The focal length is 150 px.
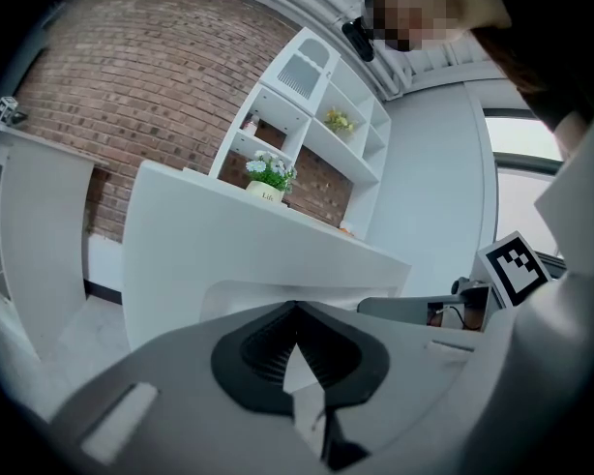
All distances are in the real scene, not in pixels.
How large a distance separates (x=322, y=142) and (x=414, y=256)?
3.481 feet

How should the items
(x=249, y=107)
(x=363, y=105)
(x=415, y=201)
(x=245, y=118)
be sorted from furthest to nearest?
(x=415, y=201) → (x=363, y=105) → (x=245, y=118) → (x=249, y=107)

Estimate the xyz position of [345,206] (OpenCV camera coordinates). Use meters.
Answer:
(0.454, -0.286, 1.300)

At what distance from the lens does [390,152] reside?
124.9 centimetres

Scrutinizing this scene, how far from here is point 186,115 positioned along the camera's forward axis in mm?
513

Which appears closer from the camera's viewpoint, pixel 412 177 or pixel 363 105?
pixel 363 105

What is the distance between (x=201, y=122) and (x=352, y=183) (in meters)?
1.268

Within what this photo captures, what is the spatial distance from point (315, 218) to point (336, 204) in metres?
0.247

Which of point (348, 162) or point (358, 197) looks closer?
point (348, 162)

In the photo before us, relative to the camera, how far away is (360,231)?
3.386 ft

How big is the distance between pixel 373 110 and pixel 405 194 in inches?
30.66

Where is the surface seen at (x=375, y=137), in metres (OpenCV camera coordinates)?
(0.603, -0.753, 0.895)

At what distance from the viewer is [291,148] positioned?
633mm

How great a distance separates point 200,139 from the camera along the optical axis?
59.9 cm

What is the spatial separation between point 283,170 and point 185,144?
610mm

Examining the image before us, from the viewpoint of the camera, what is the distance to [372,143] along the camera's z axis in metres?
0.973

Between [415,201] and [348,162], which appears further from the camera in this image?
[415,201]

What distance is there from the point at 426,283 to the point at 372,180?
0.872 metres

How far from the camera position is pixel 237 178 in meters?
0.760

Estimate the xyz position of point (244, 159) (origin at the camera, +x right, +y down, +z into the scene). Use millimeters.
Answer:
(-304, -450, 748)

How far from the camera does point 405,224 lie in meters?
1.051

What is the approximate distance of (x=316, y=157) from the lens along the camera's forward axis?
1.004m

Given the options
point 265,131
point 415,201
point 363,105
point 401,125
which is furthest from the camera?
point 401,125
